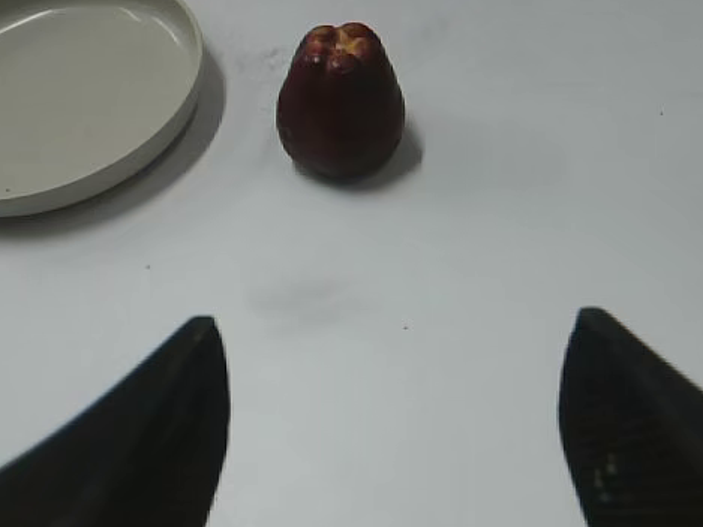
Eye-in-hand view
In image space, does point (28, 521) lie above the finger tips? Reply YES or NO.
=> NO
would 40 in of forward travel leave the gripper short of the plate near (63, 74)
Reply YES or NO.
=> NO
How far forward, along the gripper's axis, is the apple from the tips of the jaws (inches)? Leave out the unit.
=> 10
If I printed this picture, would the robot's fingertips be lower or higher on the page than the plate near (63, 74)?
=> lower
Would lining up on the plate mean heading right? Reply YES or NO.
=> NO
